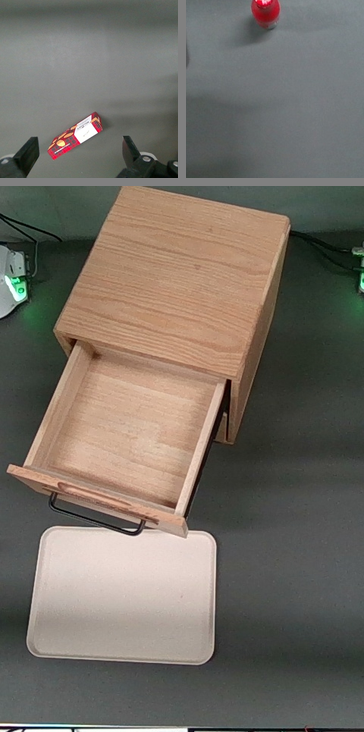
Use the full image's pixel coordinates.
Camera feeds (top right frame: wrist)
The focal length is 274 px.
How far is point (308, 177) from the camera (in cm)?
66.3
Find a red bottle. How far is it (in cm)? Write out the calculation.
Pixel: (264, 8)
Opposite edges: (251, 8), (280, 8)
Span in pixels = 280 - 251 = 29 px
True span ≈ 5.0 cm
Depth = focal length * true span / span in pixels = 274 * 5.0 / 29 = 47.2 cm
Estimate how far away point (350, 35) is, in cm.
61.7
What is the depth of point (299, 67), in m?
0.624
